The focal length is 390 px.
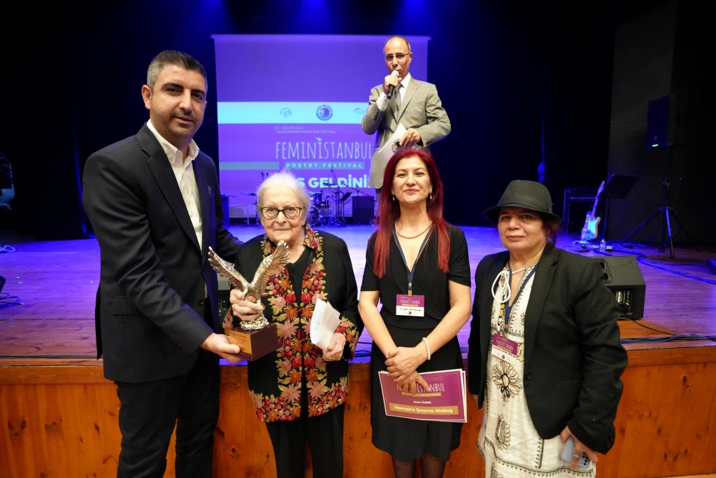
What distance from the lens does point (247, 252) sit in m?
1.48

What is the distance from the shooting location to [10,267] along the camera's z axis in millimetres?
4457

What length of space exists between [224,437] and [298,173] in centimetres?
677

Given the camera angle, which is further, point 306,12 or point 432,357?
point 306,12

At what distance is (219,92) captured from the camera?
7.94m

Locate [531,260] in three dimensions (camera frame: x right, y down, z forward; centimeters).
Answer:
(61, 8, 137)

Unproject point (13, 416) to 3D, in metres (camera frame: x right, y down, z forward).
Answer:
(-1.64, 0.84, 1.86)

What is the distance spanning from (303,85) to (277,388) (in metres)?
7.45

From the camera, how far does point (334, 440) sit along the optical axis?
1523 mm

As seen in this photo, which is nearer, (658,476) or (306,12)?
(658,476)

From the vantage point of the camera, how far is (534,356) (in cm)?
130

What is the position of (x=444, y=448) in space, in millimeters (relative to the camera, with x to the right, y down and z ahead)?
(326, 788, 1473)

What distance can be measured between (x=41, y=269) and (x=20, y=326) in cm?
243

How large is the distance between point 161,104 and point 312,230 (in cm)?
66

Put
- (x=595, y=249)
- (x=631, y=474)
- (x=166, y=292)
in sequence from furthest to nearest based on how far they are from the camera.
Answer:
(x=595, y=249) → (x=631, y=474) → (x=166, y=292)

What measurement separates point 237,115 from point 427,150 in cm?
686

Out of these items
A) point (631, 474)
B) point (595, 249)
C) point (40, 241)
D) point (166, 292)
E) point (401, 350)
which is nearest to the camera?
point (166, 292)

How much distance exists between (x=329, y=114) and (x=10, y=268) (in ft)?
18.7

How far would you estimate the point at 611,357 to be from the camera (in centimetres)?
122

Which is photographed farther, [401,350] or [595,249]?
[595,249]

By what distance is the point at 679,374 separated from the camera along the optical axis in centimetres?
207

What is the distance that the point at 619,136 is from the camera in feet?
21.9

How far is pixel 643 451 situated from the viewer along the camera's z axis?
6.88 ft
